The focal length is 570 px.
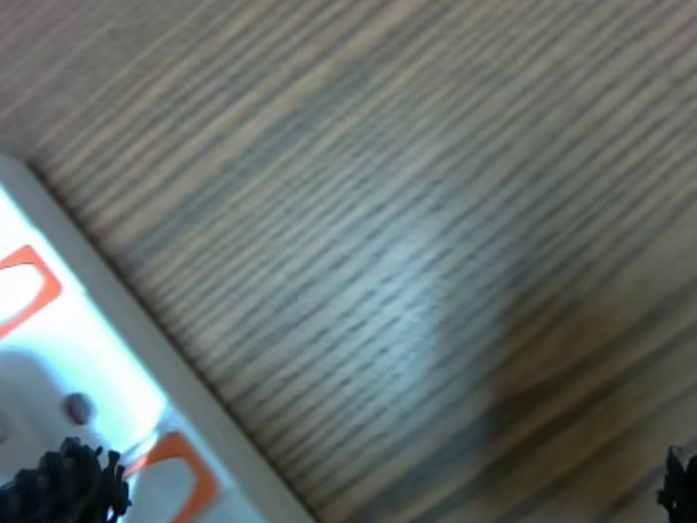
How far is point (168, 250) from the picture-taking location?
0.15m

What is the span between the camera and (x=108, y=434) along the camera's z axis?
11.9 cm

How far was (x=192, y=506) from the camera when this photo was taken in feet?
0.38

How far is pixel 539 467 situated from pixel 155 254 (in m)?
0.10

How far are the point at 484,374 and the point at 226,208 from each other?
7.4cm

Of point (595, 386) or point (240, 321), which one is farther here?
point (240, 321)

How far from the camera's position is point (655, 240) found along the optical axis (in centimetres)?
12.0

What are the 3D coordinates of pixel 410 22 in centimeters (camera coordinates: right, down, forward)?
(1.6, -5.9, 14.0)

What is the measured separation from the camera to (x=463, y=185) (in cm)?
13.2

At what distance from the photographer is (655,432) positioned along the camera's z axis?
11.6cm

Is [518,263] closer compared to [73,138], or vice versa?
[518,263]

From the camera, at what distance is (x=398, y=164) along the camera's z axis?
13.6 cm

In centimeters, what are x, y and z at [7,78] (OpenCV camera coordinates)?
(-9.2, -5.0, 16.5)

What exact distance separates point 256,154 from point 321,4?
0.135 feet

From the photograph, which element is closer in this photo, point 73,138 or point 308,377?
point 308,377

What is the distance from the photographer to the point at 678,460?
0.372ft

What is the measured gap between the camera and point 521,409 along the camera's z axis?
12.3 cm

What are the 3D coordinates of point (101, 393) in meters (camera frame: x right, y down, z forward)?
(-0.050, 0.027, 0.122)

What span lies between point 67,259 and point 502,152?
0.334 feet

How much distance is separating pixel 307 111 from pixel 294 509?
0.305ft

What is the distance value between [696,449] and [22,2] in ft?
0.67
